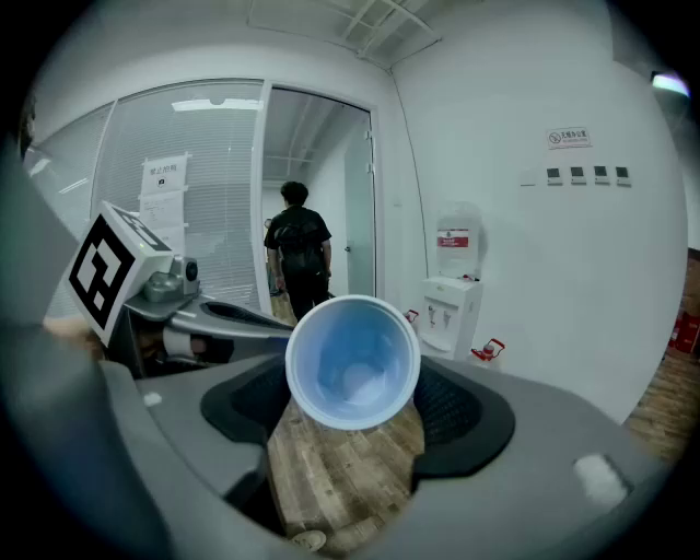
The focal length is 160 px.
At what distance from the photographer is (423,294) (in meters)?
0.992

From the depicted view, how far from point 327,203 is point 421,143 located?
200.5 cm

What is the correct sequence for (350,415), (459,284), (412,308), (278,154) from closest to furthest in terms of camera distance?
(350,415), (459,284), (412,308), (278,154)

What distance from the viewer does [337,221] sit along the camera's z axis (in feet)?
8.352

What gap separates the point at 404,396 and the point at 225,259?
3.612 feet

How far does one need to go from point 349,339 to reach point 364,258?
1506 mm

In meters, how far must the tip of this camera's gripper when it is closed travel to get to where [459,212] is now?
0.946

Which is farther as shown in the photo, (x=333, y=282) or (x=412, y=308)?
(x=333, y=282)

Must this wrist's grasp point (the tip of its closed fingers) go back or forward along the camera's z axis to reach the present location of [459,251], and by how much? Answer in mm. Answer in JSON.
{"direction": "forward", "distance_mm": 687}

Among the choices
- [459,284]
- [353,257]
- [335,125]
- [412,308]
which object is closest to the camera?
[459,284]

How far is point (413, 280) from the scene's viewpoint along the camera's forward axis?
137.2 cm

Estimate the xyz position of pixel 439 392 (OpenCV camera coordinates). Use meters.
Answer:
(0.039, 0.052, 0.060)

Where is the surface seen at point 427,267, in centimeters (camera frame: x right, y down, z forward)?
(59.9, -7.4, 123.9)

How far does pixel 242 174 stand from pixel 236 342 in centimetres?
110.9

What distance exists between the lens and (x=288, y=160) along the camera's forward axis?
3168 millimetres

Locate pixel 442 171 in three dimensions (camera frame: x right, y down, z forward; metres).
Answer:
(0.650, -0.755, 0.975)

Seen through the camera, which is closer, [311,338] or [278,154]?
[311,338]

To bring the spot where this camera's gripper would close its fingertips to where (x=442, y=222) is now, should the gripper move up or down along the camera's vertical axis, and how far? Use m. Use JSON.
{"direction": "up", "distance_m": 0.357}

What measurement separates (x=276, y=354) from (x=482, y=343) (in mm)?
1274

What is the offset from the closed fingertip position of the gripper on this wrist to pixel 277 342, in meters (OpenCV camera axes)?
(-0.048, -0.004, 0.006)

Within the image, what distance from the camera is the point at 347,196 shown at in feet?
6.206

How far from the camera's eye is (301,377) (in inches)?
3.20

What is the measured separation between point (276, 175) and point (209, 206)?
12.188 feet

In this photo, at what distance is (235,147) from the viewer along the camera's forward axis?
0.728 metres

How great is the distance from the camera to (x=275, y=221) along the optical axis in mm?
1178

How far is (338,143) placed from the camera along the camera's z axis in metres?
2.184

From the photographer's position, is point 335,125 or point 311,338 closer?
point 311,338
